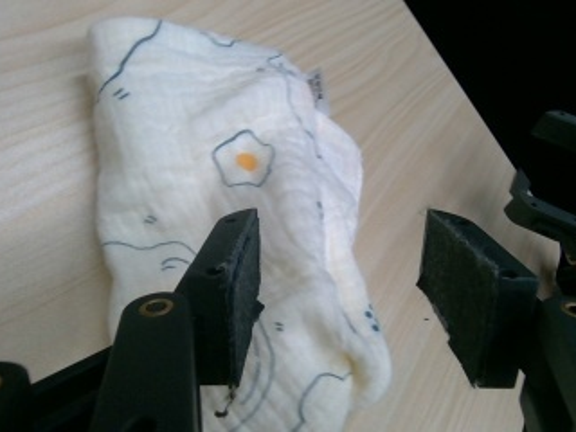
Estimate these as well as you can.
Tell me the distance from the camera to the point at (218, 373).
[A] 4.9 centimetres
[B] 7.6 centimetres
B
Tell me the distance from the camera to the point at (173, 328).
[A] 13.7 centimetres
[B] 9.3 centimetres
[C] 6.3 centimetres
C
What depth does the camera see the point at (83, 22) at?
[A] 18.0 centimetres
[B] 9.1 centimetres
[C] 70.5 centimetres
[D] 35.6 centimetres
A
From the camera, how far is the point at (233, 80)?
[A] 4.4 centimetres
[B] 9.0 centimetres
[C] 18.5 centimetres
C
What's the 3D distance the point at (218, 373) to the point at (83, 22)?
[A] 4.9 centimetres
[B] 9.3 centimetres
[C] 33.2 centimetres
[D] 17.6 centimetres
D
